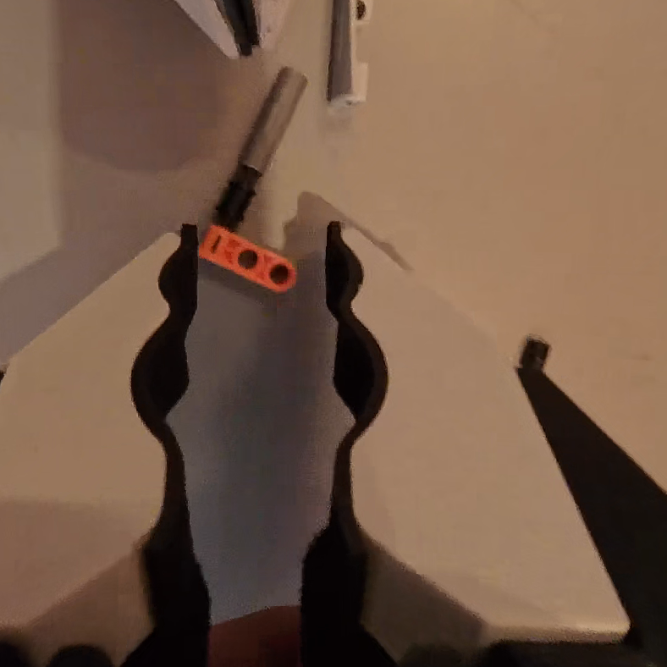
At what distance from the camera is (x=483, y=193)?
169 millimetres

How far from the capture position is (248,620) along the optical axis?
0.175 m

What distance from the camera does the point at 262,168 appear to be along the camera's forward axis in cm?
15.5

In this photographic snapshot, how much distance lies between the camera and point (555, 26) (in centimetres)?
16.5

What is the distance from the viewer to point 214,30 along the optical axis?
0.118m

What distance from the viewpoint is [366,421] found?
90mm

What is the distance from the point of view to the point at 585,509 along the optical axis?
0.079 m

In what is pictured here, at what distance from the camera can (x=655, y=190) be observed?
0.574ft

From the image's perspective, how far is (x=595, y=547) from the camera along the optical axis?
7.5 cm
